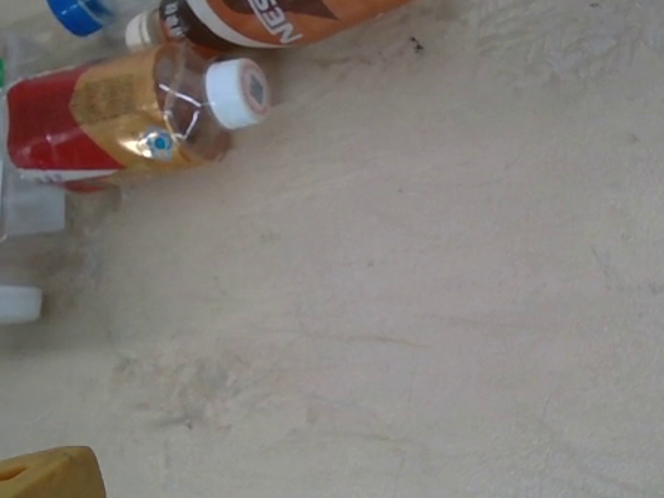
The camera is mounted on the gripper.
**Question:** In a left-right flipped copy of this picture, which side would the bottle at pixel (104, 124) be on relative to the white cap at pixel (236, 83), left or right?
**Answer:** right

**Question:** Someone faces the lens and wants the bottle at pixel (104, 124). Starting from the white cap at pixel (236, 83), which way should they reach, their right or left?
**Answer:** right

